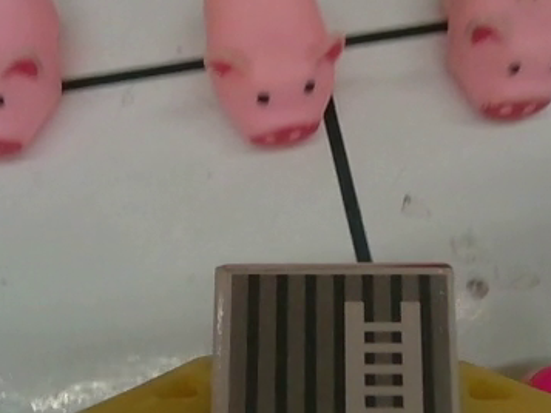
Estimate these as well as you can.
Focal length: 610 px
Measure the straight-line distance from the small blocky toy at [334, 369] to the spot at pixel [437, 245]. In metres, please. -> 0.096 m
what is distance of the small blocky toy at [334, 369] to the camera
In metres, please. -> 0.065 m
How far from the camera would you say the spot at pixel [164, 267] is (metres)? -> 0.152 m
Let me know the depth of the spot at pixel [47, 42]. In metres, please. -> 0.147 m
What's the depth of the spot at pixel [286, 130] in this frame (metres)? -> 0.148 m
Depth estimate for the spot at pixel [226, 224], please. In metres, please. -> 0.155 m
